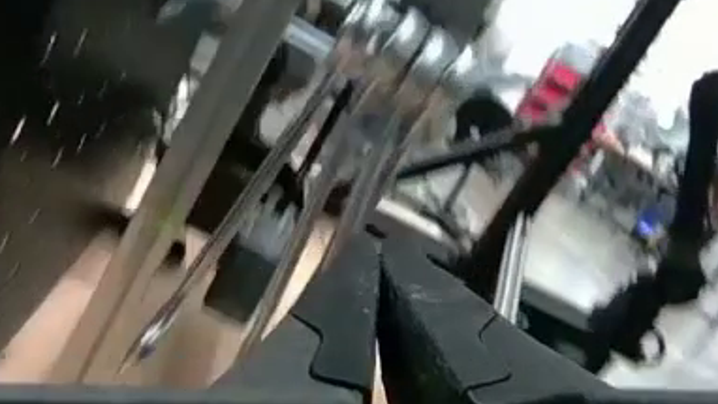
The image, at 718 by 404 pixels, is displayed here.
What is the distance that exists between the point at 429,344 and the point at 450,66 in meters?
0.115

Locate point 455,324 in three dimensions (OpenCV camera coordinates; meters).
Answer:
(0.011, 0.014, 0.074)

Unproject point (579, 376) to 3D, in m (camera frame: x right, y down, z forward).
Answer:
(0.022, 0.018, 0.064)

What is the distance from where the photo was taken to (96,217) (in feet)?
1.232

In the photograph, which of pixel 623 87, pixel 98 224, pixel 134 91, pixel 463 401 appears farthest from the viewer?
pixel 623 87

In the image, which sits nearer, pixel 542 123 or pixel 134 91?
pixel 134 91

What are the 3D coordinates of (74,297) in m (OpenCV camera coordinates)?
(-0.178, 0.060, 0.375)

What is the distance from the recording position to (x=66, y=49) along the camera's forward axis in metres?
0.181

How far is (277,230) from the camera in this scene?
30.3 cm

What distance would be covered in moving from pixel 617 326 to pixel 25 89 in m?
0.869

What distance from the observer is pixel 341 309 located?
77mm

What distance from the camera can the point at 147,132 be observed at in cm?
39.4

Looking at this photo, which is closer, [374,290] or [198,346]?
[374,290]

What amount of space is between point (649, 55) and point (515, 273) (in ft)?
1.009

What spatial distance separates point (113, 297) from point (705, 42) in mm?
4968

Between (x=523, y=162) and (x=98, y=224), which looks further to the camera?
(x=523, y=162)

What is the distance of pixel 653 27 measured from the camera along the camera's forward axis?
71.4 cm

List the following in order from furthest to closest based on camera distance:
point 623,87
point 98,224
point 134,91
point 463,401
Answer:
point 623,87 → point 98,224 → point 134,91 → point 463,401

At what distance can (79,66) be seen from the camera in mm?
201

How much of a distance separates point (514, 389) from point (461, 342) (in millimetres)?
11

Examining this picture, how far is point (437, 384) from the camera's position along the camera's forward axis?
0.070m

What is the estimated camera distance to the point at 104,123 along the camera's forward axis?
27.2 cm
